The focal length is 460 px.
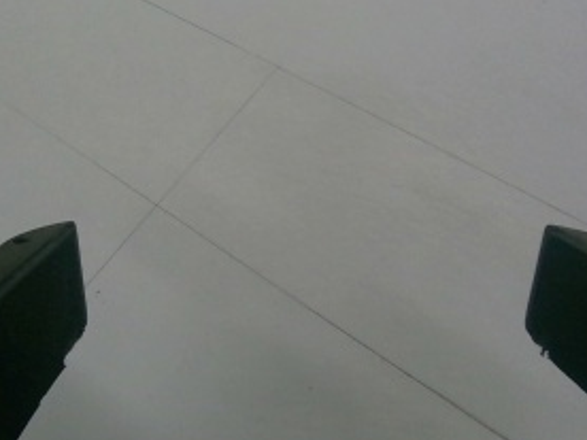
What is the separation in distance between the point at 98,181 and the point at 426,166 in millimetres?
148

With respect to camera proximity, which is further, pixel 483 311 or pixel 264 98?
pixel 264 98

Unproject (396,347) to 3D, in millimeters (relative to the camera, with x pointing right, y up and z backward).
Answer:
(38, -48, -178)

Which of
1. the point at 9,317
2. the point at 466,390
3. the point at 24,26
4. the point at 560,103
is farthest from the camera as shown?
the point at 24,26

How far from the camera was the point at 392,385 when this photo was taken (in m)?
0.172

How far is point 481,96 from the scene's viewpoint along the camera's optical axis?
224 millimetres

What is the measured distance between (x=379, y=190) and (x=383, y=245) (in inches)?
1.01

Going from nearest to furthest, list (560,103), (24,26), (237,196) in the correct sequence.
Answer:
(237,196) < (560,103) < (24,26)

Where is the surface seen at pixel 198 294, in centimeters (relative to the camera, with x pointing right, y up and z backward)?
(-3.9, -3.0, -18.5)

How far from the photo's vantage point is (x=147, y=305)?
0.183 m

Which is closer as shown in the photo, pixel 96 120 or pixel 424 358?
pixel 424 358

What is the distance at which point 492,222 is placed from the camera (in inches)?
7.81

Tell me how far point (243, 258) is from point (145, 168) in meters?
0.064

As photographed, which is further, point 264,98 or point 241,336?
point 264,98

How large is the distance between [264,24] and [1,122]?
0.143 m

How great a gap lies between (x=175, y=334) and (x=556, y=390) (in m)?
0.141

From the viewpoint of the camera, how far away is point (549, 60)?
23.3cm

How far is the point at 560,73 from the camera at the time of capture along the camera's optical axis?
0.230m

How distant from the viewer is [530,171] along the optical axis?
0.208 metres

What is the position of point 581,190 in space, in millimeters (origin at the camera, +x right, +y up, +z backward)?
(122, 13, -205)

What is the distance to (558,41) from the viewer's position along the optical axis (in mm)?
238

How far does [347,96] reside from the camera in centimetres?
22.4

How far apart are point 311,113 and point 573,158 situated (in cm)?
11.7
